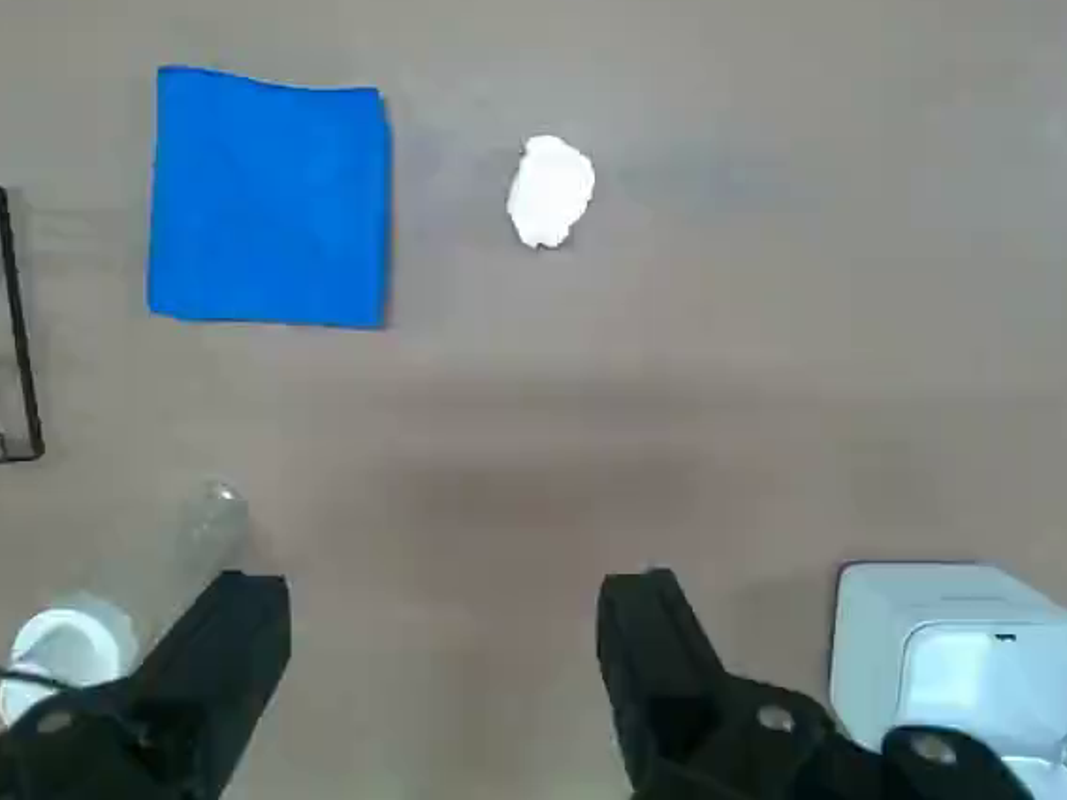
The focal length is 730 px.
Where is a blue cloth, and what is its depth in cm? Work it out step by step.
Location: (270, 196)
Edge pixels: (153, 191), (388, 203)
Apparent size = sqrt((388 - 153)^2 + (203 - 191)^2) = 235 px
Physical size ≈ 18.1 cm
Depth = focal length * physical size / apparent size = 730 * 18.1 / 235 = 56.2 cm
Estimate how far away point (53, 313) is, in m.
0.601
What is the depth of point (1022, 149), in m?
0.576
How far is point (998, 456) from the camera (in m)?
0.614
